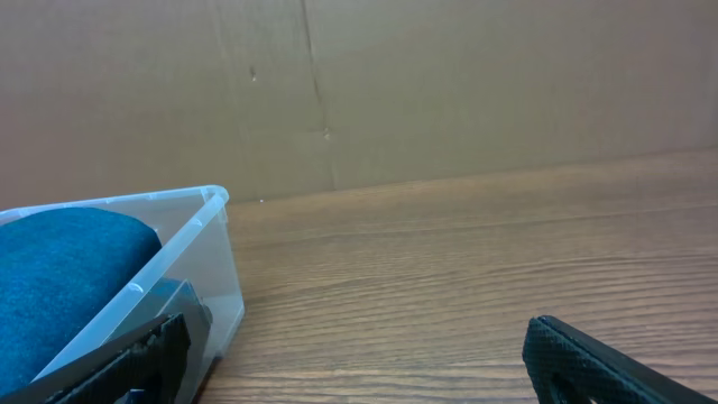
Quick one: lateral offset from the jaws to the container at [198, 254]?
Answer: Left 0.131 m.
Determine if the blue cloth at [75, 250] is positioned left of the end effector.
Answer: Yes.
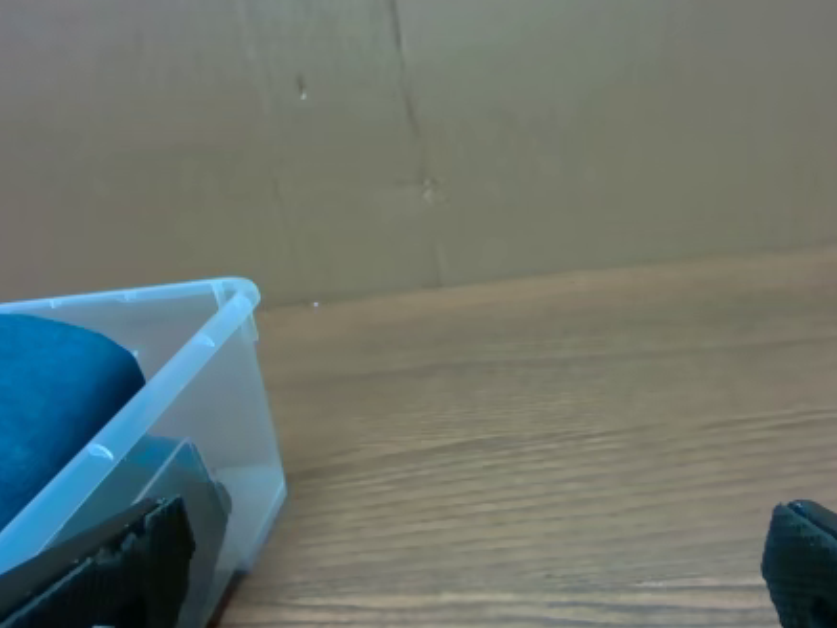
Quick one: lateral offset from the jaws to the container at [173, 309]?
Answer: Left 0.186 m.
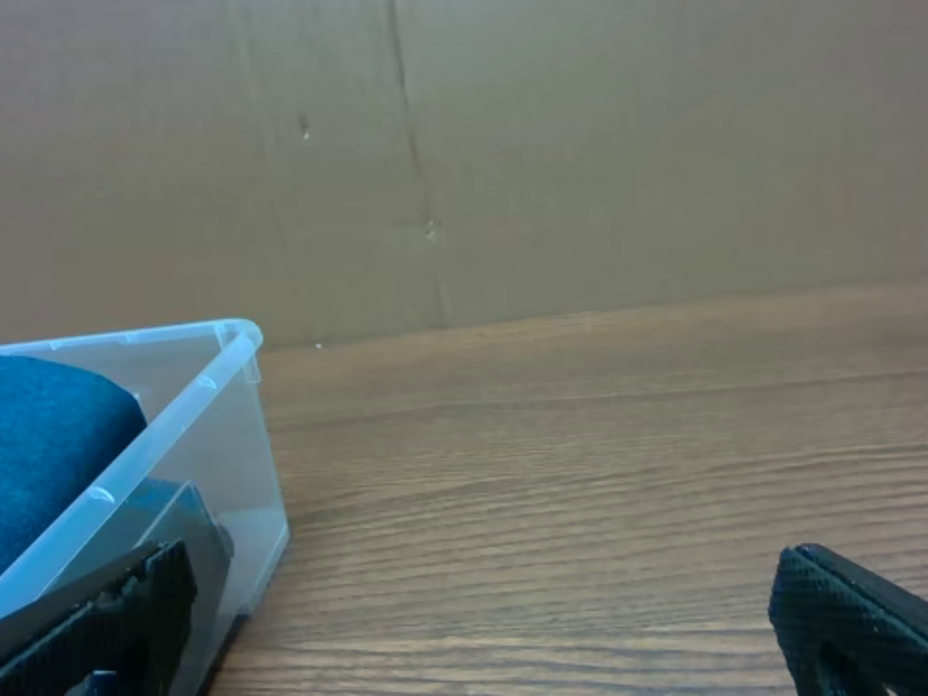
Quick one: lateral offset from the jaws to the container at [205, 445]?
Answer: Left 0.132 m.
